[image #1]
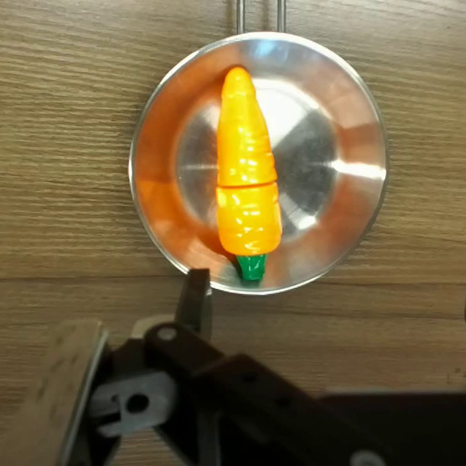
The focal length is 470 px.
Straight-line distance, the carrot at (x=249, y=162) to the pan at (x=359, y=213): 8 cm.
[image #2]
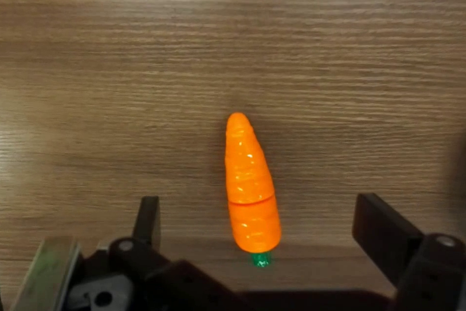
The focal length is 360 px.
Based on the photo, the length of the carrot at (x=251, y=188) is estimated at 10 cm.
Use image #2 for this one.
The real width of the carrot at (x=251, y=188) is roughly 3 cm.
